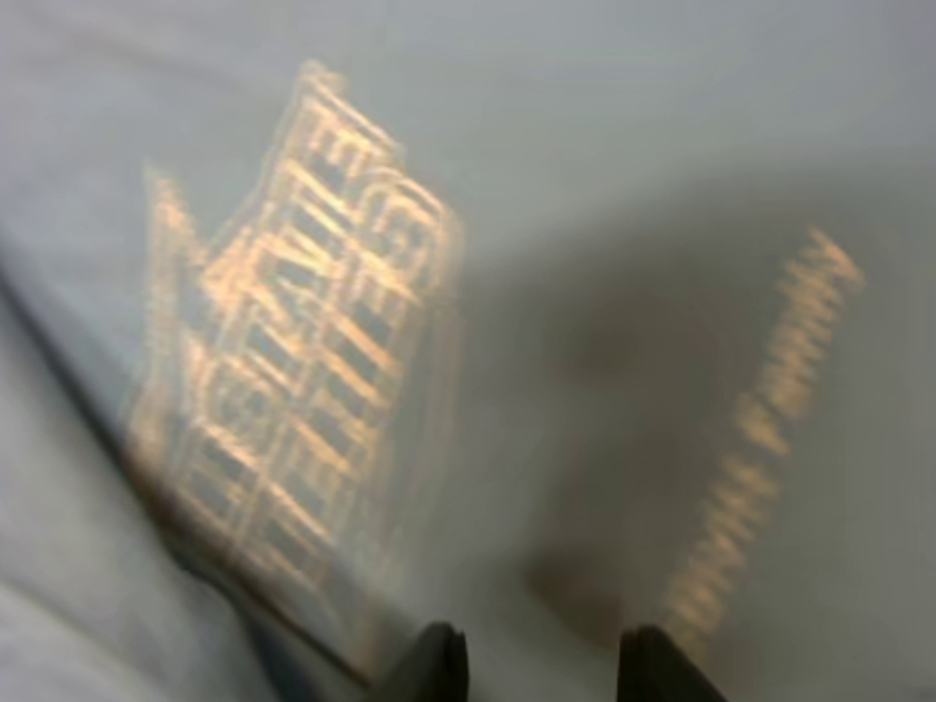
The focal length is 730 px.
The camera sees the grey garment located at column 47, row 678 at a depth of 125 mm.
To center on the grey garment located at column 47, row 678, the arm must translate left.
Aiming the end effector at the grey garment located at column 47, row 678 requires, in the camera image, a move down.
